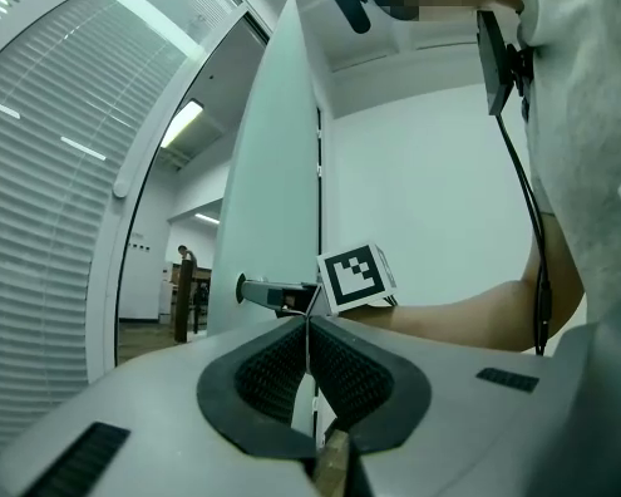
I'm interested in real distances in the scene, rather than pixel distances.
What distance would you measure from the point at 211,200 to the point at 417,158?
2542mm

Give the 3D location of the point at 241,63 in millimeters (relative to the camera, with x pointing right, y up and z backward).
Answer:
(-913, 2417, -1717)

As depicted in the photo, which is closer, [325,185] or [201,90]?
[325,185]

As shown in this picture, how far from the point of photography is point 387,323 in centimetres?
20.0

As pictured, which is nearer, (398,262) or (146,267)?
(398,262)

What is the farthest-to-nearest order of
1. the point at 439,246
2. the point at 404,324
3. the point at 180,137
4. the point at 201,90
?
the point at 180,137 → the point at 201,90 → the point at 439,246 → the point at 404,324

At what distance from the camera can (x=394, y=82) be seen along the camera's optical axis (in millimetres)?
1468

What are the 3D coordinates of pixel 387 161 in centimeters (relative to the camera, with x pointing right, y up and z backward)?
(54.0, 59.9, -118.2)

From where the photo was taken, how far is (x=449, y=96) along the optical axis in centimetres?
101.2

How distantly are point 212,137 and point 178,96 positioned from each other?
129.58 inches

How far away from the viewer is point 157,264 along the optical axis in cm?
293.7

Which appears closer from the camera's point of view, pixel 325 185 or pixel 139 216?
pixel 325 185

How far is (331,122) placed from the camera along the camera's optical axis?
4.656 ft

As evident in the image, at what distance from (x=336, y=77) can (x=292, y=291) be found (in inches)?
107.98

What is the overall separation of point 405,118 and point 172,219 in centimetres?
392.5

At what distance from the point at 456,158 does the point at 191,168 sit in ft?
13.223

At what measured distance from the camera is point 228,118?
8.319 ft

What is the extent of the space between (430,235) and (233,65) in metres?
2.994

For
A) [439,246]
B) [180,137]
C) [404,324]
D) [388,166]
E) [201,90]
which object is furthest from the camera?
[180,137]

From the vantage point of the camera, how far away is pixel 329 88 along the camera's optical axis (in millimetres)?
1541

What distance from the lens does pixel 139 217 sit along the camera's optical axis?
2.662 metres

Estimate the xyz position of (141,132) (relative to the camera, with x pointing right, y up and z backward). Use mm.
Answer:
(-366, 239, -274)

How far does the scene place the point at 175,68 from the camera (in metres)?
0.304
